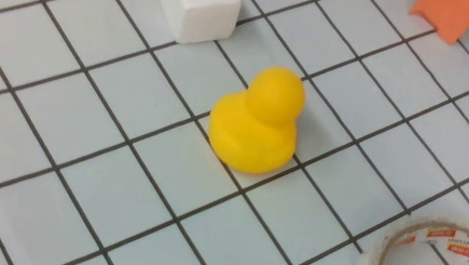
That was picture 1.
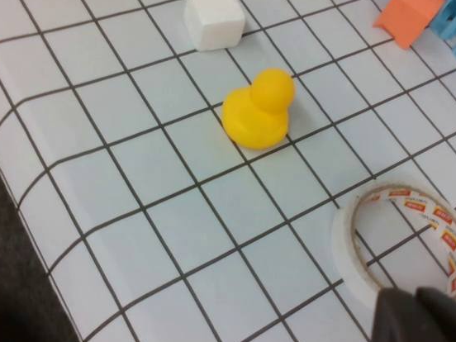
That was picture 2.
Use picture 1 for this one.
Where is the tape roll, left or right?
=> right
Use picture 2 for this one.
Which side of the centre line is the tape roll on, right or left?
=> right
